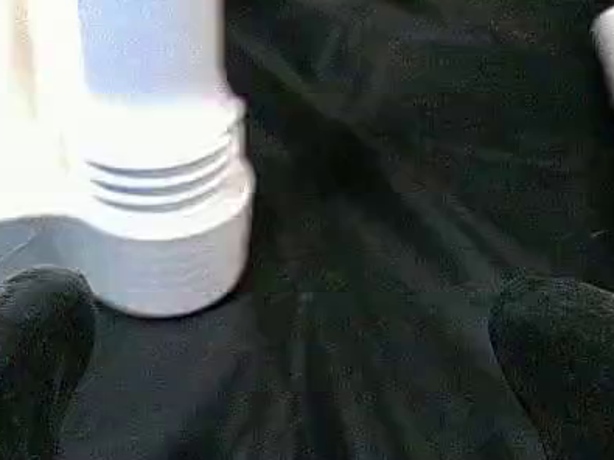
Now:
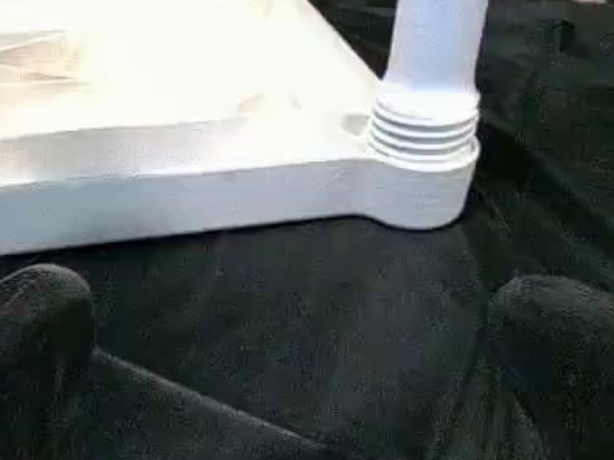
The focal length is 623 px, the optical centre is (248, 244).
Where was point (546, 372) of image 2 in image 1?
on the gripper
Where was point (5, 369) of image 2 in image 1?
on the gripper
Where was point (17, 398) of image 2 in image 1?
on the gripper
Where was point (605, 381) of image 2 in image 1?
on the gripper
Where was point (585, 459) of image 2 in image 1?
on the gripper
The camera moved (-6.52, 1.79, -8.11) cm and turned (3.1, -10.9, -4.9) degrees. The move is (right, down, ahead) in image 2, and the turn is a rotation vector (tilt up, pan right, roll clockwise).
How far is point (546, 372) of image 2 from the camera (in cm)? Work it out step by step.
Same point in image 1: it moves with the camera, so can't triangulate
Depth by eye ~ 8.4 cm
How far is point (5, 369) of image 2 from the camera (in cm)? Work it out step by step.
Same point in image 1: it moves with the camera, so can't triangulate
Depth by eye ~ 7.2 cm
